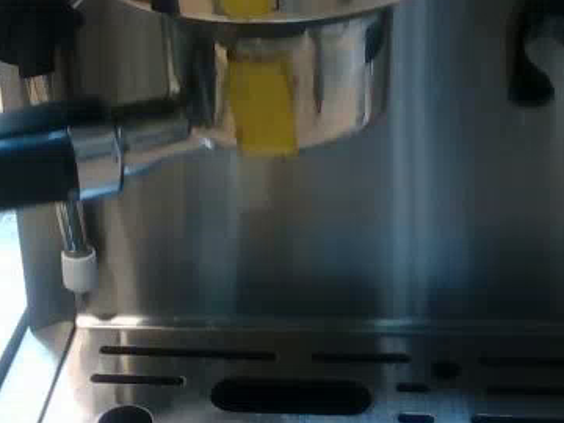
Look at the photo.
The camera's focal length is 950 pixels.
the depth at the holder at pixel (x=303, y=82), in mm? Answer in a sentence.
It's about 247 mm away.
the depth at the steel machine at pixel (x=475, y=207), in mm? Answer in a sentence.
It's about 346 mm away.
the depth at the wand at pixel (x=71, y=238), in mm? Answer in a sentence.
It's about 346 mm away.
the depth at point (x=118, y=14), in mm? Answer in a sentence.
It's about 319 mm away.
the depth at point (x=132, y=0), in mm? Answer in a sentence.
It's about 224 mm away.
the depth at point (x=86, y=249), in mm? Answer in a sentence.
It's about 350 mm away.
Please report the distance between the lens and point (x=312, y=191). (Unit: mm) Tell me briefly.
Maybe 345 mm.
